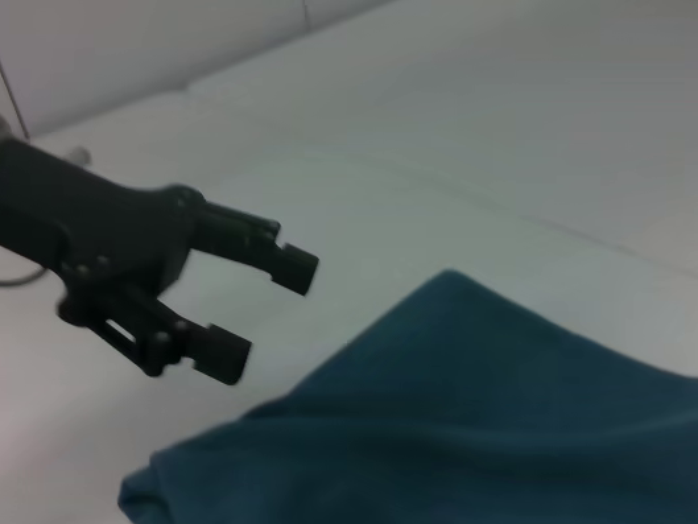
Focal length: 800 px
Input: depth from camera for the spot at 651,382
A: 41 centimetres B: 10 centimetres C: 20 centimetres
Output: A
Input: From the camera's point of view, which is nearer: the spot at 467,327 or the spot at 478,141?
A: the spot at 478,141 B: the spot at 467,327
Output: B
Input: What is the depth value of the spot at 532,168?
A: 121 centimetres B: 64 centimetres
Output: B
